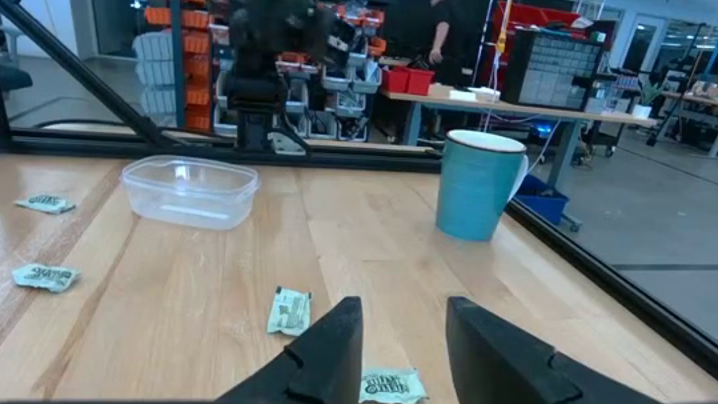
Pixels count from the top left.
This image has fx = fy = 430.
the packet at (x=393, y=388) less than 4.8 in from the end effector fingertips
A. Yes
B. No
B
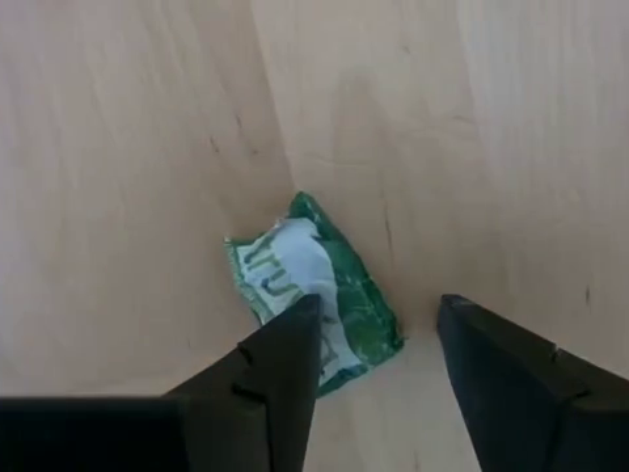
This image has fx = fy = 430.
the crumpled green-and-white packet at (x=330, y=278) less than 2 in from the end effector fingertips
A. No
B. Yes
B
